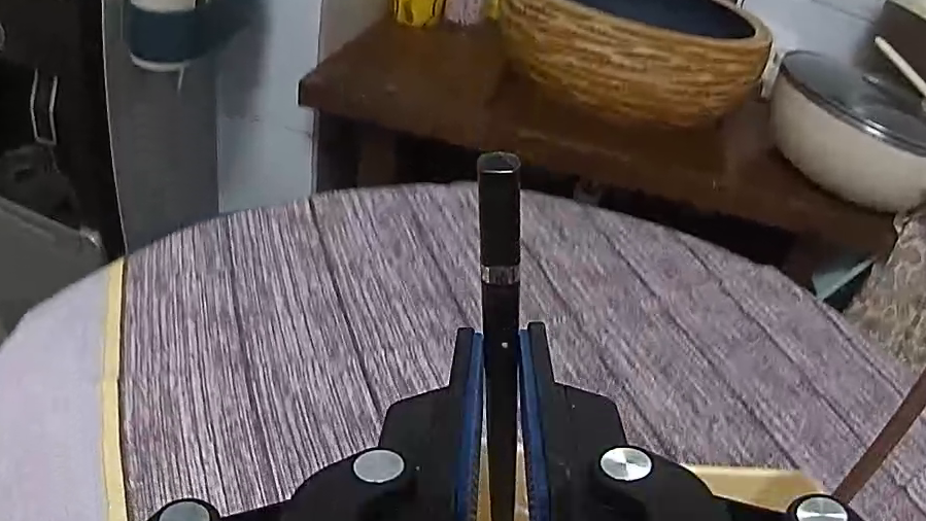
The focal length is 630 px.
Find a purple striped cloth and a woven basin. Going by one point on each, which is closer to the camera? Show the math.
Purple striped cloth: at (313, 336), depth: about 40.8 cm
Woven basin: at (632, 37), depth: about 68.7 cm
Compare the depths: 40.8 < 68.7
Answer: purple striped cloth
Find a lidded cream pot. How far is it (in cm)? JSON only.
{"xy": [859, 130], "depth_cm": 65.7}
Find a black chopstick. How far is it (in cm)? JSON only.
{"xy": [501, 253], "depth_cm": 11.0}
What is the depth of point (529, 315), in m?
0.468
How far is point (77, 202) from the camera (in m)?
0.672
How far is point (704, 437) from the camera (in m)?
0.392
